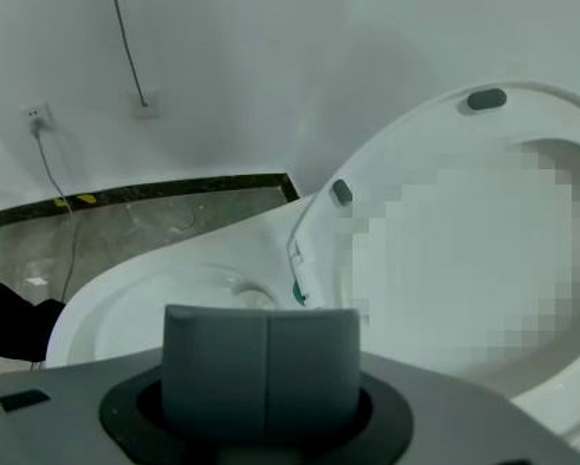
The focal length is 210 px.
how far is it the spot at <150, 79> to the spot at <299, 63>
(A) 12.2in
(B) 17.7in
B

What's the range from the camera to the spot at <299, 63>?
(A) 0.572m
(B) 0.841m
A

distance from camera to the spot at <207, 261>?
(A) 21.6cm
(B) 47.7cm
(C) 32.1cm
C

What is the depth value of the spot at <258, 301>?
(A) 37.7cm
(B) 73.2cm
A

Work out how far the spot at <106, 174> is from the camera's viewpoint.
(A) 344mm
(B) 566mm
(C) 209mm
B

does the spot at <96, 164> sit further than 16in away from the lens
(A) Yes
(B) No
A

